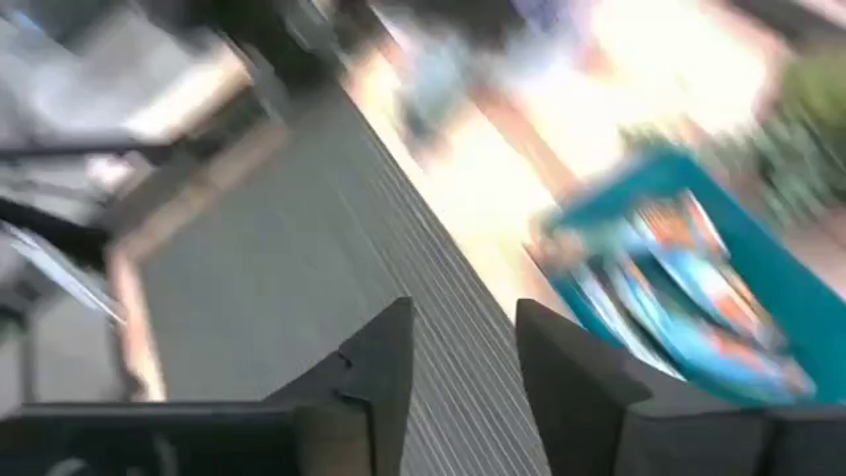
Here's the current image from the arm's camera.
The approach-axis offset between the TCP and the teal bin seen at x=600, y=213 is 200mm.
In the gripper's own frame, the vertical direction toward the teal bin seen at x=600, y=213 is down.
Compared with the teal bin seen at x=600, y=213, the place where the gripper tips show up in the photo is lower.
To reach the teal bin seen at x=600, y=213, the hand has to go right.
